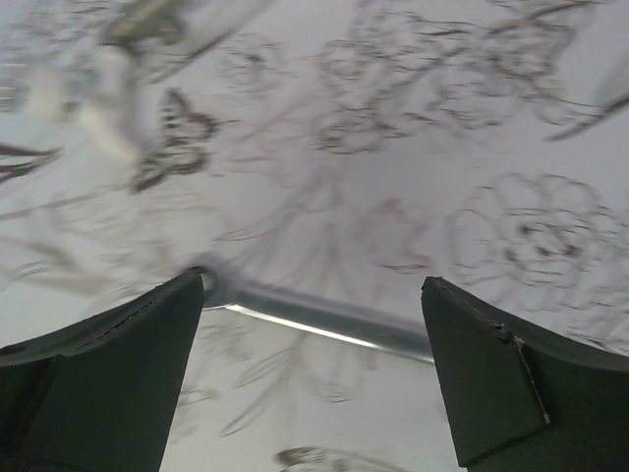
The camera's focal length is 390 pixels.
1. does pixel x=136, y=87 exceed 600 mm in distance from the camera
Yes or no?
no
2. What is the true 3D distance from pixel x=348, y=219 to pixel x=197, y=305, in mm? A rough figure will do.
The distance is about 137 mm.
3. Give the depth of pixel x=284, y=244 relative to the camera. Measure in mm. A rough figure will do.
About 259 mm from the camera.
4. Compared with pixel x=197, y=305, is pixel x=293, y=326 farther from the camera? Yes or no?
yes
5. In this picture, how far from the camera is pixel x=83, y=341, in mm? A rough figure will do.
About 81 mm.
